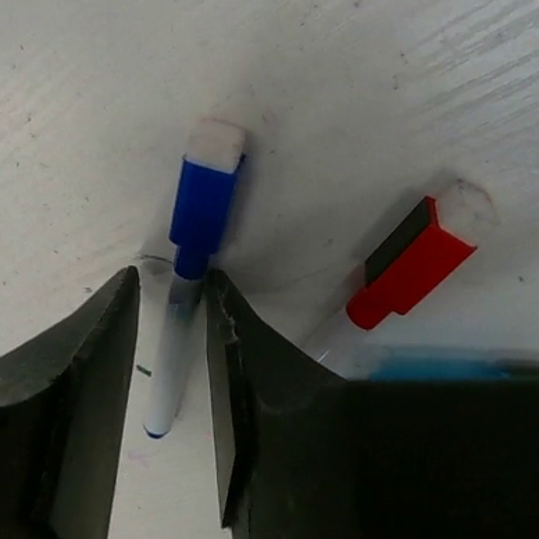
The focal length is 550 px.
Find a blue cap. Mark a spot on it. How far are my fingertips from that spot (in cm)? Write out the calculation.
Where the fingertips would meet: at (171, 284), depth ≈ 14.9 cm
Blue cap: at (204, 193), depth ≈ 12.7 cm
Forward = object depth − fingertip depth = 12.7 − 14.9 = -2.2 cm
Right of the fingertips ≈ 0.9 cm
Down from the fingertips ≈ -2.3 cm
Straight-line distance = √(forward² + right² + down²) = √((-2.2)² + 0.9² + (-2.3)²) = 3.3 cm
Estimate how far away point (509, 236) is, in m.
0.122
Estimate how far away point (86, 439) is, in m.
0.084
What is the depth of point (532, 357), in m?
0.136
